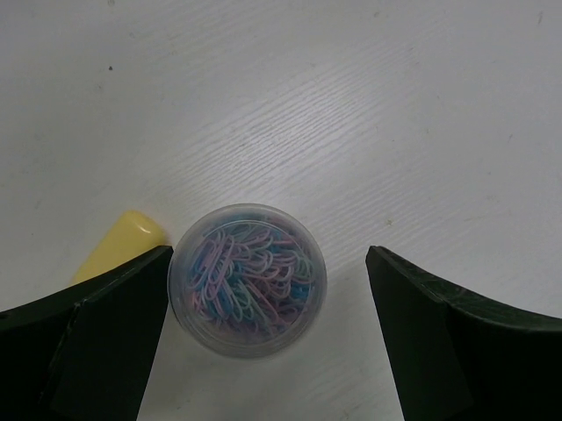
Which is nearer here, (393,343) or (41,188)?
(393,343)

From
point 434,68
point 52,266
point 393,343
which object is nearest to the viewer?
point 393,343

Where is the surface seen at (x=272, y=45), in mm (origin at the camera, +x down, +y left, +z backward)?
(-93, 6, -186)

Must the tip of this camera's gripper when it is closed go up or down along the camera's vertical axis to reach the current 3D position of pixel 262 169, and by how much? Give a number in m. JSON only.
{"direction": "up", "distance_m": 0.040}

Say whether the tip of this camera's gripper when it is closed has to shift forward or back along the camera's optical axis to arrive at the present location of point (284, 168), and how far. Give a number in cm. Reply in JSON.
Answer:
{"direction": "forward", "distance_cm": 3.3}

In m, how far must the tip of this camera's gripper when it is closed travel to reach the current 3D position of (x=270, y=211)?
0.036

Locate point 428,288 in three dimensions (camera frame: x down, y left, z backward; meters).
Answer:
(0.020, -0.040, -0.094)

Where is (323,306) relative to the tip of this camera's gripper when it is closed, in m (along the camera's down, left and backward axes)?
(0.031, -0.027, -0.030)

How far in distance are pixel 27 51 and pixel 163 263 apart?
141 mm

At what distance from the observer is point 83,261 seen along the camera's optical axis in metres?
0.172

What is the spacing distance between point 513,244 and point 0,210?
27.2 cm

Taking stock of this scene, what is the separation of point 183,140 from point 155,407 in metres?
0.136

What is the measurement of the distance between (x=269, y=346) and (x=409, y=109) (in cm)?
14.5

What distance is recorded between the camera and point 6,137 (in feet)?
0.569

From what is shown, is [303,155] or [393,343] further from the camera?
[303,155]

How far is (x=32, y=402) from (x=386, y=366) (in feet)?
0.522

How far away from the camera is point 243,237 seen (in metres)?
0.134

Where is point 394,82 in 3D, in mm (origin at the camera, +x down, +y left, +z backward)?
(-74, -62, -190)

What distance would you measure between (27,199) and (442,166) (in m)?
0.219

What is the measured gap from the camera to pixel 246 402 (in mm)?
174

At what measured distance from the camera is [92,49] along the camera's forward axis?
17.9 centimetres

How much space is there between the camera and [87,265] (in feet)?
0.527

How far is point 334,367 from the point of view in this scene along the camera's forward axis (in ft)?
0.585

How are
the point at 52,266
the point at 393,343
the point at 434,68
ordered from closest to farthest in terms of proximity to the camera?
the point at 393,343 → the point at 52,266 → the point at 434,68

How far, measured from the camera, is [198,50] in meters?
0.183

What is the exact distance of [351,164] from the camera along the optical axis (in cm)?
18.6
